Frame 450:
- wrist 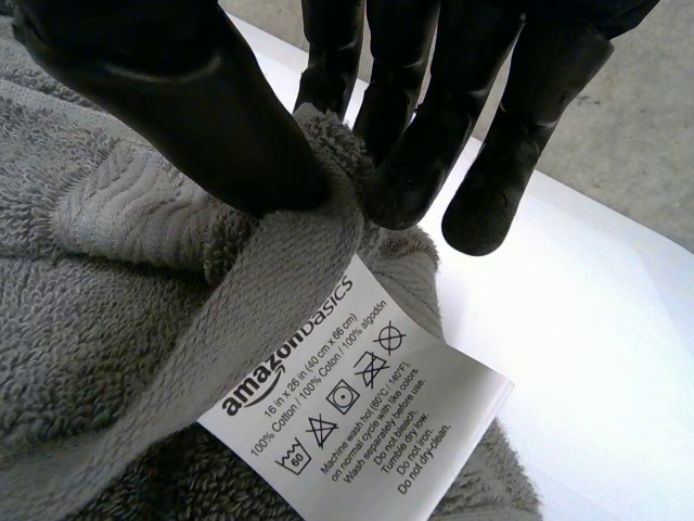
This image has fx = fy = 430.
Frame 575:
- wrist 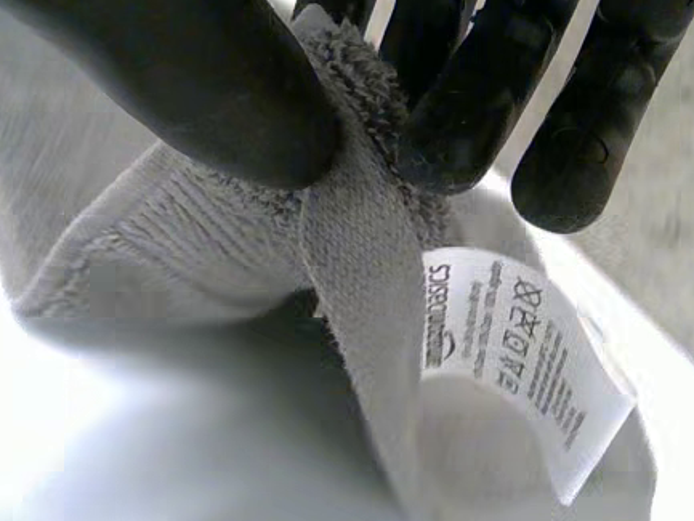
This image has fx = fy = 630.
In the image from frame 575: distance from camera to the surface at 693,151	21.1 in
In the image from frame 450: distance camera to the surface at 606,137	22.4 in
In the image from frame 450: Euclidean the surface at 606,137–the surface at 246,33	20.8 in
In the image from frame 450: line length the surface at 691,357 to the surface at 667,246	12.9 in
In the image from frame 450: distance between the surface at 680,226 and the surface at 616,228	6.1 in
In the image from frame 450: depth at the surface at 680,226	22.7 in
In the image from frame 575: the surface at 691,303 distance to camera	21.5 in
